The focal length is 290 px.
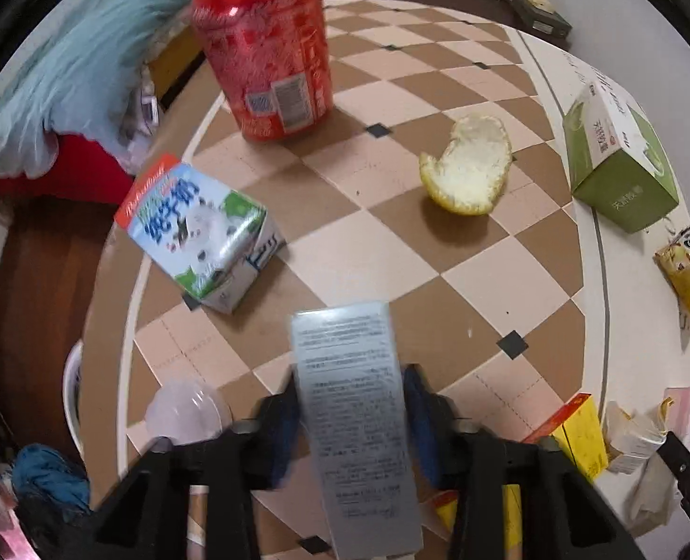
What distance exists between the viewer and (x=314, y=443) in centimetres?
9.7

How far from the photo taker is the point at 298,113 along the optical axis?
16.4 cm

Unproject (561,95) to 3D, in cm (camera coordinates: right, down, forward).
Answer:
(22.6, -20.2, 19.5)

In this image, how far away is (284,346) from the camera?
13.9 centimetres

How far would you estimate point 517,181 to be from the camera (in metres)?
0.161

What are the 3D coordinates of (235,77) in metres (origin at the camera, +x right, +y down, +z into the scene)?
(-0.065, -0.120, 0.130)

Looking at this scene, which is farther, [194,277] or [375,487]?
[194,277]

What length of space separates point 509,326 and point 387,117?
0.514 feet

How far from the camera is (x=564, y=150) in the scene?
0.171m

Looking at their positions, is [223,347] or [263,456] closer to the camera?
[263,456]

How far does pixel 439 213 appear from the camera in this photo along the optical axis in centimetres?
15.6

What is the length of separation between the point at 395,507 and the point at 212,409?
10.2 centimetres

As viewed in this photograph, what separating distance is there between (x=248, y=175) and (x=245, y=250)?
6.7cm

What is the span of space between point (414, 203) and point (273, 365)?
0.116 metres

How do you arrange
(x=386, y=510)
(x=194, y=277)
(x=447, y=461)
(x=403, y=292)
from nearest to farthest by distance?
(x=447, y=461)
(x=386, y=510)
(x=194, y=277)
(x=403, y=292)

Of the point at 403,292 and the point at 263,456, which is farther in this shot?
the point at 403,292

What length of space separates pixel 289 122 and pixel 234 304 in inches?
4.74

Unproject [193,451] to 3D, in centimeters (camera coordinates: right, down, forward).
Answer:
(-4.5, 4.9, 6.5)

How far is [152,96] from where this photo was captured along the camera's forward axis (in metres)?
0.326

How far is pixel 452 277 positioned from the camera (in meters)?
0.145

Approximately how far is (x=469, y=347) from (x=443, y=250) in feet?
0.173

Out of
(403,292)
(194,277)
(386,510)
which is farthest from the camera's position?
(403,292)

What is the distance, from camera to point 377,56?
0.673ft
